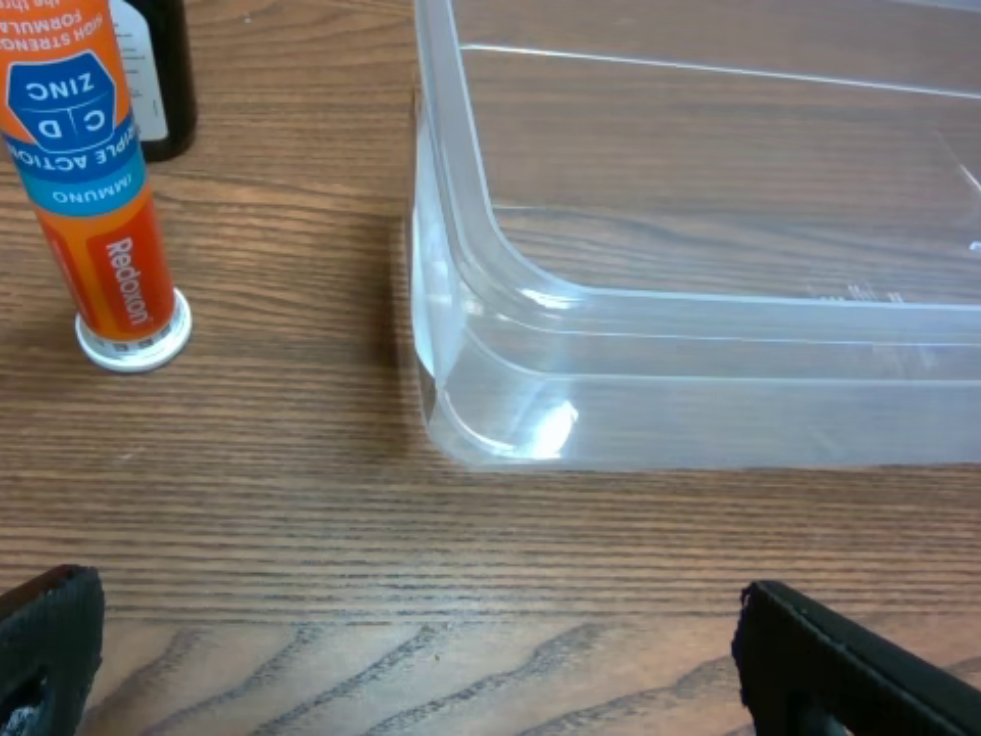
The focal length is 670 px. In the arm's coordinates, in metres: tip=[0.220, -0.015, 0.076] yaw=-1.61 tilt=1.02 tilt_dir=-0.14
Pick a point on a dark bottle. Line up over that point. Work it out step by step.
Dark bottle: at (162, 60)
Going straight down, the gripper lands at: (355, 682)
Gap right in the picture ≈ -0.078 m
Gap up in the picture ≈ 0.178 m
Picture right, in the arm's axes = (cos(yaw), sin(yaw)) = (cos(-1.61), sin(-1.61)) = (-0.039, -0.999)
Picture up, in the arm's axes = (-sin(yaw), cos(yaw)) = (0.999, -0.039)
Move = gap right * picture right + gap up * picture up = -0.078 * (-0.039, -0.999) + 0.178 * (0.999, -0.039) = (0.181, 0.071) m
Goal = tip + move = (0.220, -0.015) + (0.181, 0.071) = (0.401, 0.056) m
Length of the move = sqrt(0.181^2 + 0.071^2) = 0.194 m
Already lined up (within 0.02 m)? 0.194 >= 0.02, so no
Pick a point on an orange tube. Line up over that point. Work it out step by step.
Orange tube: at (39, 48)
Going straight down, the gripper lands at: (355, 682)
Gap right in the picture ≈ -0.072 m
Gap up in the picture ≈ 0.089 m
Picture right, in the arm's axes = (cos(yaw), sin(yaw)) = (cos(-1.61), sin(-1.61)) = (-0.039, -0.999)
Picture up, in the arm's axes = (-sin(yaw), cos(yaw)) = (0.999, -0.039)
Move = gap right * picture right + gap up * picture up = -0.072 * (-0.039, -0.999) + 0.089 * (0.999, -0.039) = (0.092, 0.068) m
Goal = tip + move = (0.220, -0.015) + (0.092, 0.068) = (0.312, 0.053) m
Length of the move = sqrt(0.092^2 + 0.068^2) = 0.114 m
Already lined up (within 0.02 m)? 0.114 >= 0.02, so no
